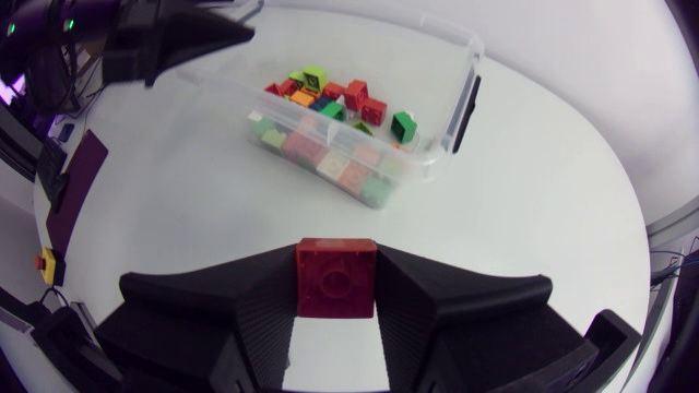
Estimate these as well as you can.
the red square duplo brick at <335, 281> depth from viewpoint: 3.4 inches.
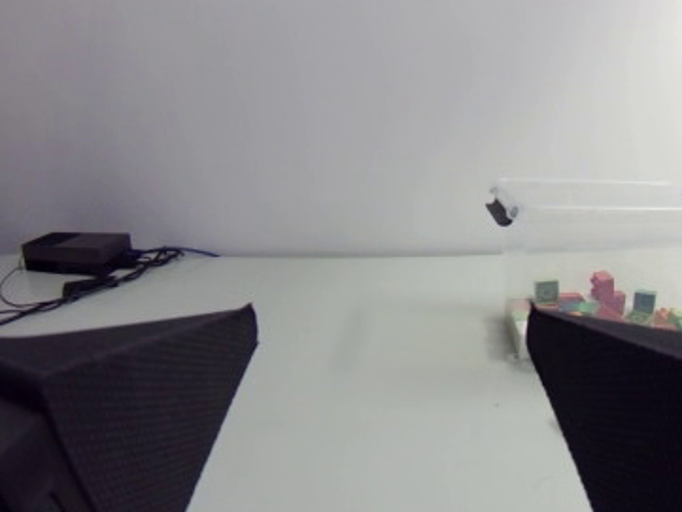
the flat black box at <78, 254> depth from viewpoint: 28.2 inches.
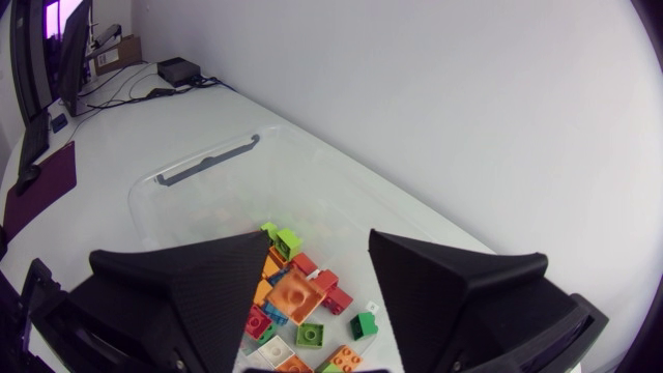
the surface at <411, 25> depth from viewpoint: 13.1 inches.
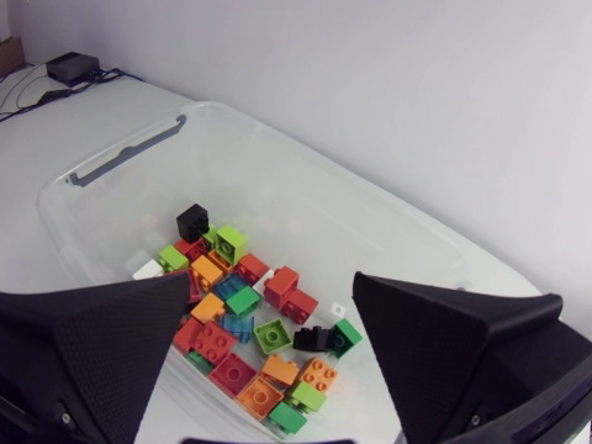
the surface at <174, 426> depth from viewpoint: 8.0 inches.
